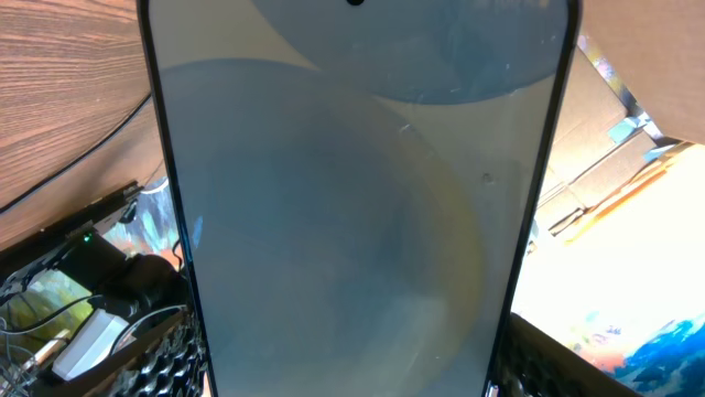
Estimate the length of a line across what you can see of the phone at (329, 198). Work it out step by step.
Actual size ~ 7.0 cm
Edges: (182, 198), (528, 198)
Size in pixels = 528 - 182 = 346 px
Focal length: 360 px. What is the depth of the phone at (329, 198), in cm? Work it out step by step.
Depth = focal length * actual size / size in pixels = 360 * 7.0 / 346 = 7.3 cm
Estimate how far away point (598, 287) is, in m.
1.05
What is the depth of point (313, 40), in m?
0.06
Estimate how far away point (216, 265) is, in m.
0.08
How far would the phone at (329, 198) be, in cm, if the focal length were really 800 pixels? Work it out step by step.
Depth = focal length * actual size / size in pixels = 800 * 7.0 / 346 = 16.2 cm
